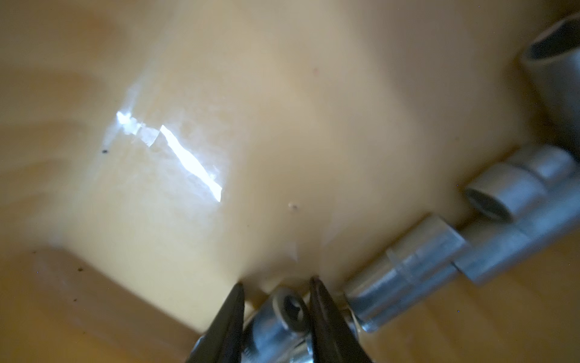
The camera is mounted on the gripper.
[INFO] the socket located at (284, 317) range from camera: 7.7 cm
